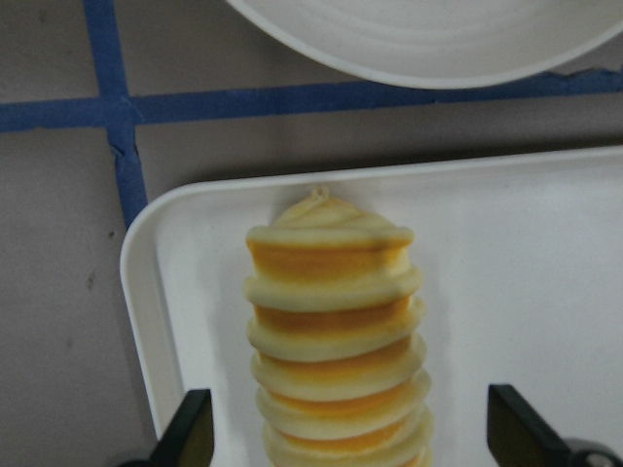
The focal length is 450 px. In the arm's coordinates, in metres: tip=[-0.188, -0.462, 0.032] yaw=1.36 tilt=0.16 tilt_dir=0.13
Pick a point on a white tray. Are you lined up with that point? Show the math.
White tray: at (518, 250)
Where the gripper would land: (347, 399)
Gap right in the picture ≈ 0.075 m
Gap up in the picture ≈ 0.044 m
Picture right, in the arm's axes = (cos(yaw), sin(yaw)) = (cos(1.36), sin(1.36)) = (0.209, 0.978)
Picture up, in the arm's axes = (-sin(yaw), cos(yaw)) = (-0.978, 0.209)
Move = gap right × picture right + gap up × picture up = 0.075 × (0.209, 0.978) + 0.044 × (-0.978, 0.209) = (-0.027, 0.083) m
New position = tip + move = (-0.188, -0.462) + (-0.027, 0.083) = (-0.215, -0.379) m
Distance to move = √((-0.027)² + 0.083²) = 0.087 m
Lined up (within 0.02 m)? 0.087 ≥ 0.02, so no
